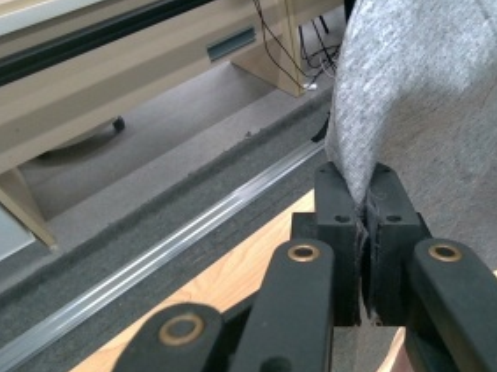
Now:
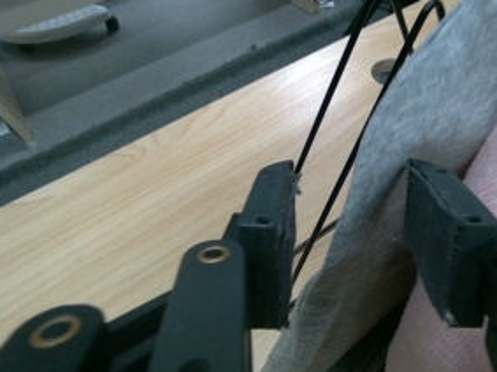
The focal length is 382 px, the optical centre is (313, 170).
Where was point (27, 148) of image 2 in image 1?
[50, 252]
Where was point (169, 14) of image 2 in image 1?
[169, 109]
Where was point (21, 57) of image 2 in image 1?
[38, 163]
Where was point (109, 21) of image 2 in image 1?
[116, 122]
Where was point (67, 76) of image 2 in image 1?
[82, 177]
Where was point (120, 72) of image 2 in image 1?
[129, 170]
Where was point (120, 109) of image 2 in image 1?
[133, 206]
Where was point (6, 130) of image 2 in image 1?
[32, 239]
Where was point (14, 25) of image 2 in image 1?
[41, 148]
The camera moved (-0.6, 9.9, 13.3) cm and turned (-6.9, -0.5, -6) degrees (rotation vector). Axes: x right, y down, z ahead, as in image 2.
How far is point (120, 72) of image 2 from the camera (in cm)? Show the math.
Match in image 1: (129, 170)
Lens distortion: small
Corrected for the turn = (129, 170) rotated by (6.9, 0.5, 6) degrees = (135, 105)
Parallax in y = 105 − 72 = 33 px
Pixels from centre = 105 − 170 = -65 px
Depth = (focal length × move down − pixels from centre × move ahead) / parallax = (382 × 9.9 − (-65) × 13.3) / 33 = (3781.8 − (-864.5)) / 33 = 4646.3 / 33 = 140.8 cm
